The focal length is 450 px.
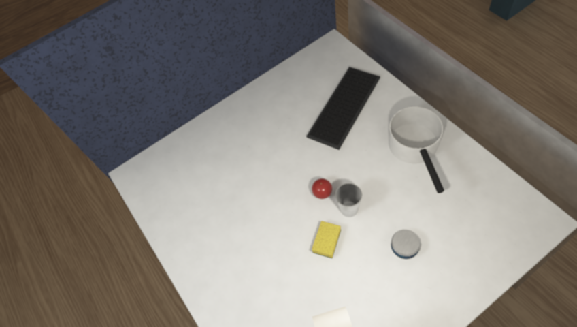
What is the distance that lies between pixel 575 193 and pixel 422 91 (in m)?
0.651

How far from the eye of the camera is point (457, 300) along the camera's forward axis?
4.135 ft

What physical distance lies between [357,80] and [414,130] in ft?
0.988

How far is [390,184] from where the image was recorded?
1473 millimetres

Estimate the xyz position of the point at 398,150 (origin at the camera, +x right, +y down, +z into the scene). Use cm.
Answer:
(36.3, -4.4, 147.5)

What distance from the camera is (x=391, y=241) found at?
1.341 m

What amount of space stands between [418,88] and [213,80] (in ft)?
2.646

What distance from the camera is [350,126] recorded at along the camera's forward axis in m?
1.598

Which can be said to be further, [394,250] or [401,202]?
[401,202]

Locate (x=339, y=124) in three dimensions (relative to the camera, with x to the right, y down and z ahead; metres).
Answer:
(0.184, -0.141, 1.604)

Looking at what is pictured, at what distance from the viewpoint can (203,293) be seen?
1369mm

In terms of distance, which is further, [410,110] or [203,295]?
[410,110]

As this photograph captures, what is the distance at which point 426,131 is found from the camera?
1555mm

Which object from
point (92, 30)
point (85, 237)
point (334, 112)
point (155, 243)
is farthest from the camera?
point (85, 237)

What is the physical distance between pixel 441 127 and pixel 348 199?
383 mm

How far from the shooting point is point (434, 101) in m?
1.747

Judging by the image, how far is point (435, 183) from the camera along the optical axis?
4.353ft
